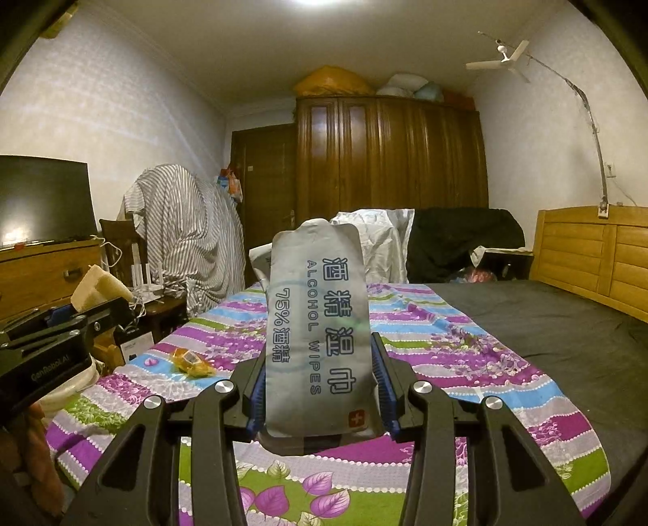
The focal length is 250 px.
If the alcohol wipes pack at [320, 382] were pushed to the white cloth at [383, 231], would it move closer to the viewer or farther from the viewer? farther
Is the width of the alcohol wipes pack larger than 2 centimetres? yes
Seen from the camera, does the striped cloth at [354, 484] have to move closer or farther to get over to the white cloth at [383, 231]? farther
To head to the alcohol wipes pack, should the striped cloth at [354, 484] move down or up in the image? up
Relative to where the alcohol wipes pack is in the frame, is the white cloth at [383, 231] up or down? up
